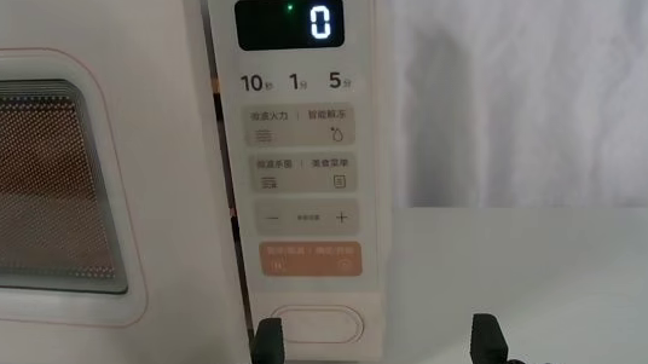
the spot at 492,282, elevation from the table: 0 centimeters
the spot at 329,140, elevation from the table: 16 centimeters
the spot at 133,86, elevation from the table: 19 centimeters
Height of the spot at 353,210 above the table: 12 centimeters
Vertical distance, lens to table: 23 centimeters
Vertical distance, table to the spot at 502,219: 0 centimeters
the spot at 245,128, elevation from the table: 17 centimeters
